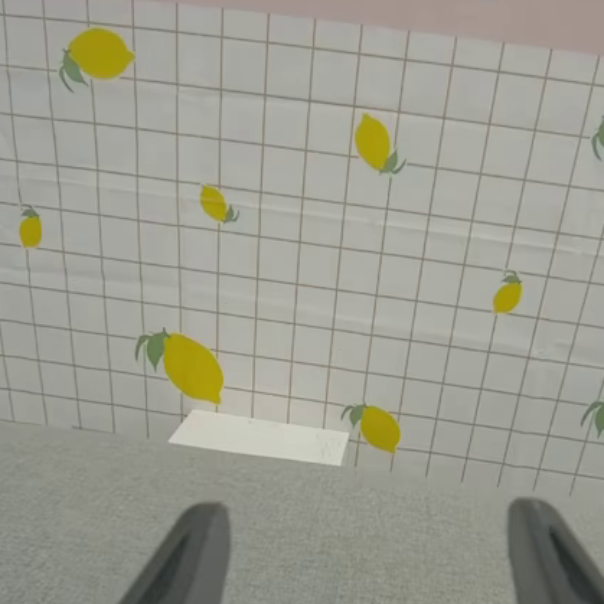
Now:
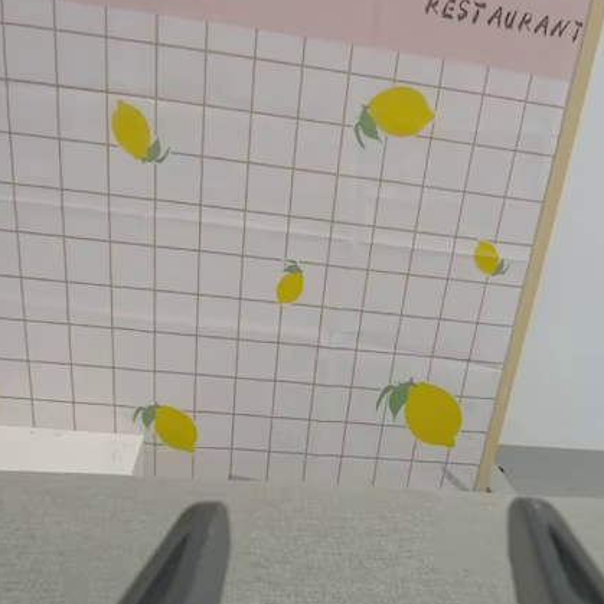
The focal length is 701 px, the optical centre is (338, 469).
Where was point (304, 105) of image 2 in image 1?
[543, 117]
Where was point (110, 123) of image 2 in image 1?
[353, 135]
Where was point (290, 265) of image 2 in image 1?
[510, 276]
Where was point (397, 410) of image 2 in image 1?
[602, 427]
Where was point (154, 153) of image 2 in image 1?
[391, 164]
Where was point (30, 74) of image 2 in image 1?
[287, 90]
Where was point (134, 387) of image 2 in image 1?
[346, 386]
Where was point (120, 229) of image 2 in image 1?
[351, 236]
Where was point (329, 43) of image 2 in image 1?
[576, 56]
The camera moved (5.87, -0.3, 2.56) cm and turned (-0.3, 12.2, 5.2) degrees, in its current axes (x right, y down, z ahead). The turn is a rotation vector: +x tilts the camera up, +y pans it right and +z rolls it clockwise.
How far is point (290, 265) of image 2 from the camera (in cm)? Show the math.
Same point in image 1: (510, 276)
Lens distortion: small
Without the rotation = (510, 276) rotated by (0.3, -12.2, -5.2) degrees = (340, 269)
Disparity in x = 340 - 290 = 50 px
Pixels from centre = 340 - 338 = 2 px
Depth = (focal length * move right - pixels from centre * move ahead) / disparity = (701 * 5.87 - 2 * 2.56) / 50 = (4114.87 - 5.12) / 50 = 4109.75 / 50 = 82.2 cm
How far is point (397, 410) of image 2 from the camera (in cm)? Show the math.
Same point in image 1: (602, 427)
Lens distortion: small
Without the rotation = (602, 427) rotated by (0.3, -12.2, -5.2) degrees = (438, 410)
Disparity in x = 438 - 397 = 41 px
Pixels from centre = 438 - 338 = 100 px
Depth = (focal length * move right - pixels from centre * move ahead) / disparity = (701 * 5.87 - 100 * 2.56) / 41 = (4114.87 - 256) / 41 = 3858.87 / 41 = 94.1 cm
